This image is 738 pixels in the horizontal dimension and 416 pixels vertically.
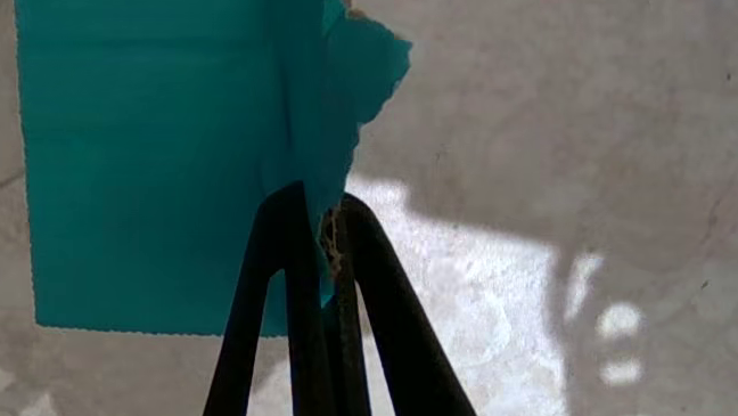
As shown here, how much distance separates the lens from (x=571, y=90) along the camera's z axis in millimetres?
304

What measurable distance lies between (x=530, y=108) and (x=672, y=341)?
11.1 cm

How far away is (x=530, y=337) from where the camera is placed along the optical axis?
31.4cm

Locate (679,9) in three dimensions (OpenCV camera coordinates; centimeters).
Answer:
(11.5, -7.4, 30.4)

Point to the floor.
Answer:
(659, 197)

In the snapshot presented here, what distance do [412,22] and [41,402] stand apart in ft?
0.727

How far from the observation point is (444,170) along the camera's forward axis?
30.3cm

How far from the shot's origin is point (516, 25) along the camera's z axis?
11.78 inches

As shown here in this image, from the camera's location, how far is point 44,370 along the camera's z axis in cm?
29.9

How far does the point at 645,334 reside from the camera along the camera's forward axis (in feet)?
1.040

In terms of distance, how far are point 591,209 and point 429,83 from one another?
81mm

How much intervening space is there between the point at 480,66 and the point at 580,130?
46mm

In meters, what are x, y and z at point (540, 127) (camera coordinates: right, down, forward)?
(0.065, -0.031, 0.304)

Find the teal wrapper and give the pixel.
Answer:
(157, 105)

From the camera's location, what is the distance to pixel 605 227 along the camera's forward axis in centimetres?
31.1

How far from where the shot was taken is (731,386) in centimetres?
32.2
